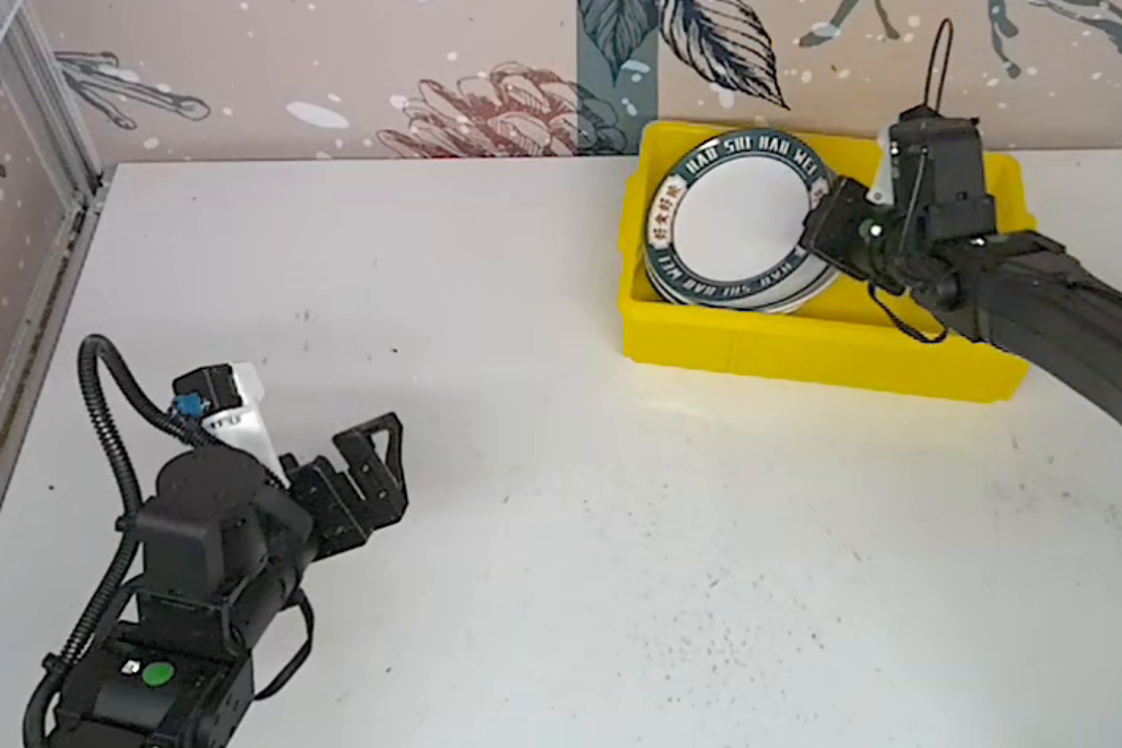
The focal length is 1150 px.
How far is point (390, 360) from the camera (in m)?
1.087
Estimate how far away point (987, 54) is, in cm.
119.7
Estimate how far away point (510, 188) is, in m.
1.285
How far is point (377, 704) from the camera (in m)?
0.880
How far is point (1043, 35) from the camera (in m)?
1.182
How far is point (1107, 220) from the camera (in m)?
1.211
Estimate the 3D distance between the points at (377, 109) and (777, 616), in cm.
66.9
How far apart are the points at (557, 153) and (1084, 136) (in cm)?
58.7
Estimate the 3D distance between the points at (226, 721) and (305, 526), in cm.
13.7
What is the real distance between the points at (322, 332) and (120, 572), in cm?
50.0
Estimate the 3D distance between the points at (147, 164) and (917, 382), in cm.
84.9
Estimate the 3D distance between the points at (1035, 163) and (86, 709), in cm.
106.3
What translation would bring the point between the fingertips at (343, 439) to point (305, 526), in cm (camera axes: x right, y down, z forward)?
-0.2, 3.7, -11.2
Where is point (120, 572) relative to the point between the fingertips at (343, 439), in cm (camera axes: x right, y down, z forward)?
-7.8, 3.9, -21.2
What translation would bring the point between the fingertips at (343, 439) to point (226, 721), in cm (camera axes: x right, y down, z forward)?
-1.8, 11.6, -22.3
